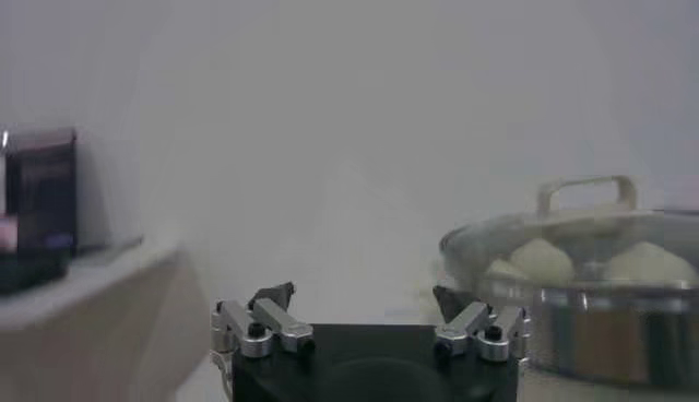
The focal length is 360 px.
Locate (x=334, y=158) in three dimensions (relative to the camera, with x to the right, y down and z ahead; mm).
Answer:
(-30, -78, 650)

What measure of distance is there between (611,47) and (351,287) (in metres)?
0.60

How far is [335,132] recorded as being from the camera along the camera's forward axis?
64.4 cm

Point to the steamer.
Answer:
[590, 327]

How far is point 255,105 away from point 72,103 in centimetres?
35.3

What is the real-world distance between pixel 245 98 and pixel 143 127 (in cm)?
20.3

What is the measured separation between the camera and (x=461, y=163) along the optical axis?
0.63m

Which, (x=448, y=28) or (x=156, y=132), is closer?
(x=448, y=28)

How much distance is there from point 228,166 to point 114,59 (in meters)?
0.29

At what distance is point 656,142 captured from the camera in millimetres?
598

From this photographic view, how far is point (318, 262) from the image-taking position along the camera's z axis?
0.67m

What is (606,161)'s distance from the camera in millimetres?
609

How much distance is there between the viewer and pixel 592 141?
0.61 metres

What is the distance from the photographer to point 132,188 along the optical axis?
680mm

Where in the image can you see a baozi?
[544,261]

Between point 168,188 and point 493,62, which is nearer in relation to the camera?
point 493,62

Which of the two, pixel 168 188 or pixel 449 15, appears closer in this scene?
pixel 449 15

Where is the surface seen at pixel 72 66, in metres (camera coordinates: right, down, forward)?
(-0.521, -0.255, 0.665)

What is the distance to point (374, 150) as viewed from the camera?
2.108ft
